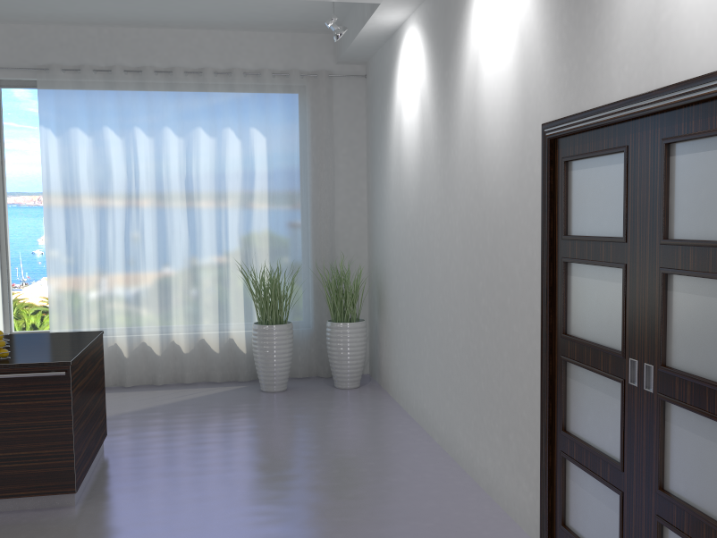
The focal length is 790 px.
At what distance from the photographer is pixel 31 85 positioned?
25.3ft

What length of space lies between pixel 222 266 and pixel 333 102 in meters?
2.02

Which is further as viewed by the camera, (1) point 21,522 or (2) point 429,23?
(2) point 429,23

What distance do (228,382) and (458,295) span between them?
3.61 metres

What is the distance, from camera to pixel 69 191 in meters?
7.66

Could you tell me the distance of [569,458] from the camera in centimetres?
354

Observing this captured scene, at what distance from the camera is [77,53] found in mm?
7685

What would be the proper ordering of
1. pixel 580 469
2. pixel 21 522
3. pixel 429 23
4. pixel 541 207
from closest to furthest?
pixel 580 469 < pixel 541 207 < pixel 21 522 < pixel 429 23

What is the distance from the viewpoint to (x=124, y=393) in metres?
7.59

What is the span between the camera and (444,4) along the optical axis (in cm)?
528

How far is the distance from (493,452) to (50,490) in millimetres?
2525

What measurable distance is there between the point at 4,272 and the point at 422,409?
4.40m

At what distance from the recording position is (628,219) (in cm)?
300

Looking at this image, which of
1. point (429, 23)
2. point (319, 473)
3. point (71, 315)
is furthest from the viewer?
point (71, 315)

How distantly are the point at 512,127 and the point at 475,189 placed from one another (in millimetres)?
688

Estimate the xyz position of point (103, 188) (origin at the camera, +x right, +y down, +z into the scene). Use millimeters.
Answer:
(-2463, -780, 7728)

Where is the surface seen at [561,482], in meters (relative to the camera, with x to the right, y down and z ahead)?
(0.94, 0.99, 3.64)

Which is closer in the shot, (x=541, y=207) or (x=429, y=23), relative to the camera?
(x=541, y=207)

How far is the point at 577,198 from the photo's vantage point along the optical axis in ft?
11.4

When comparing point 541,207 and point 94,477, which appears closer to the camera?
point 541,207

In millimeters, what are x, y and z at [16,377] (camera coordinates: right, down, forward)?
(-1896, 603, 4425)

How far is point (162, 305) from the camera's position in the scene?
7.86 m

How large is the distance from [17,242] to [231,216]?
2076 millimetres
